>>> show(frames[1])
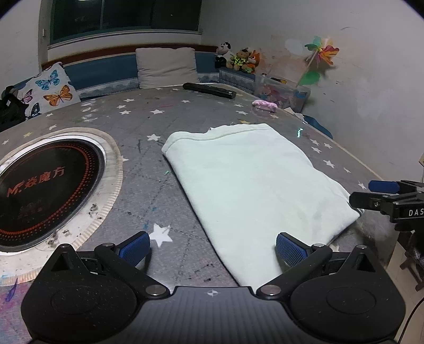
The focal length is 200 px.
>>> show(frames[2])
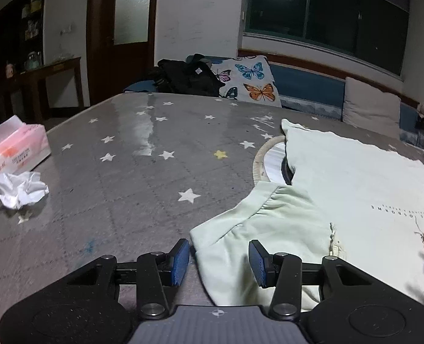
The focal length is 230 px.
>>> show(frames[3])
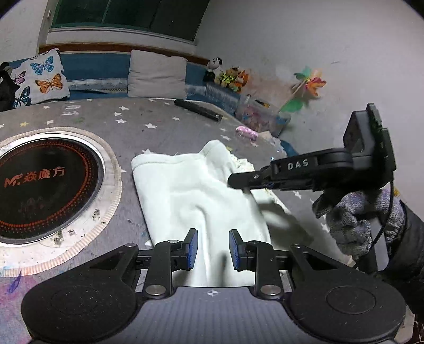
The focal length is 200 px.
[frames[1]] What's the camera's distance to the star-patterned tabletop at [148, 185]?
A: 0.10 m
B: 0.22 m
B
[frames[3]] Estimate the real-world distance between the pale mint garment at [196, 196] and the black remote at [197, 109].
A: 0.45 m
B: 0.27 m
A
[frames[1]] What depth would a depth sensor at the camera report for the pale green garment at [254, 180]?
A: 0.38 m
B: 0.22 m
B
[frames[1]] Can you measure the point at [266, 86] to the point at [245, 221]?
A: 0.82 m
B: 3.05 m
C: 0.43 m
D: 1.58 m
D
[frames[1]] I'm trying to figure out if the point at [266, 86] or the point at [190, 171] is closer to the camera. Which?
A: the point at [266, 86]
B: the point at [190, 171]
B
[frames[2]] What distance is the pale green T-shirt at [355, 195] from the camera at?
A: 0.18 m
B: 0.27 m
B
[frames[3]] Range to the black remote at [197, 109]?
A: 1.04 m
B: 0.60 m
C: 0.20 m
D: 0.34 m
B
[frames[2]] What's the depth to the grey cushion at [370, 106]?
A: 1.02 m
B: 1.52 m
B
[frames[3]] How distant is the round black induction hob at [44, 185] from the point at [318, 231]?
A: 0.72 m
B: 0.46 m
B
